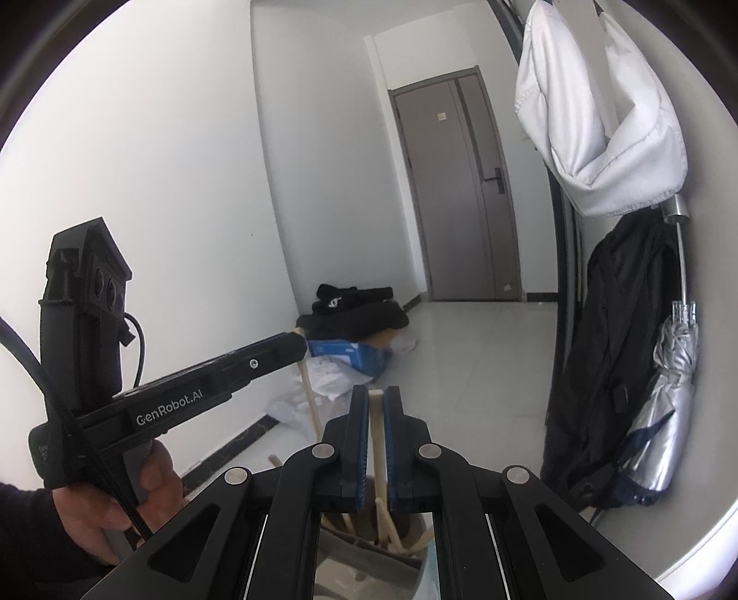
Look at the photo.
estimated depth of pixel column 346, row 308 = 1.32 m
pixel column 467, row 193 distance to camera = 2.06 m
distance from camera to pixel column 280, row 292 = 1.26 m
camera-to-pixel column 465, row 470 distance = 0.07 m
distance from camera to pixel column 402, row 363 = 1.59 m
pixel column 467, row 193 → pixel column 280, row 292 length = 1.68 m
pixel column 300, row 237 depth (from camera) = 1.38 m
